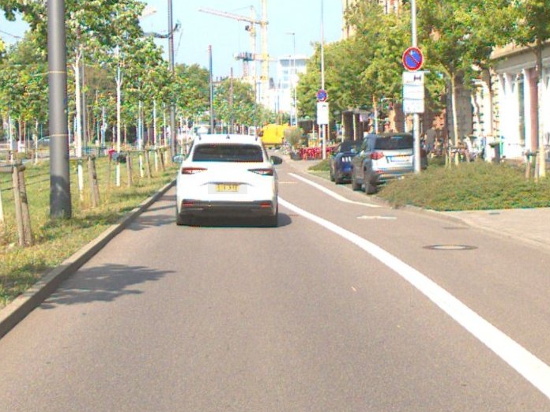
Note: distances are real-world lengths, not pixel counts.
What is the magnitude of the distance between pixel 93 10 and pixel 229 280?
1460 centimetres

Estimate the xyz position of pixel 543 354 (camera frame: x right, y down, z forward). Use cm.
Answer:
(193, 102, 929)

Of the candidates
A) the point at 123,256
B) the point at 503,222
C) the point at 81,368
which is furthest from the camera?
the point at 503,222

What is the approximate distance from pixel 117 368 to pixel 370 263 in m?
7.51

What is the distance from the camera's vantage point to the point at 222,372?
832 cm

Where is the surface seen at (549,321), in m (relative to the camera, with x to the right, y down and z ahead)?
(2.31, 0.92, 10.85)

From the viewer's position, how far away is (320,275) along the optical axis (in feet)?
47.4

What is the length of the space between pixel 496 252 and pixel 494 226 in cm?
468

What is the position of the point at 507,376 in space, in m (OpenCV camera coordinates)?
(1.50, 1.04, 8.31)

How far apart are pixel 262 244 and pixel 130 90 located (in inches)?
1128

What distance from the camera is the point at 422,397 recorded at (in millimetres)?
7756

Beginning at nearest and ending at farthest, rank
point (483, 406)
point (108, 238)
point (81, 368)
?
point (483, 406) < point (81, 368) < point (108, 238)

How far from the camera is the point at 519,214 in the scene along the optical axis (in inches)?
938

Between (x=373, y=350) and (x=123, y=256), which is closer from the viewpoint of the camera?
(x=373, y=350)

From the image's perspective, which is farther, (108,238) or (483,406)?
(108,238)

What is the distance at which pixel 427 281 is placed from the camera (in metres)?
13.7

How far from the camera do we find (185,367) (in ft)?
28.3

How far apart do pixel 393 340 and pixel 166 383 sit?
2.31m

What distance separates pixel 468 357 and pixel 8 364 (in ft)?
10.5

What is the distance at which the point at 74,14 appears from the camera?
26796 millimetres

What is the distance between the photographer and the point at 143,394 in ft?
25.4

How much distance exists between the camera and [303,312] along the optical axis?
11.3 metres

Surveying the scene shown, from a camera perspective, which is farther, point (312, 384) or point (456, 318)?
point (456, 318)
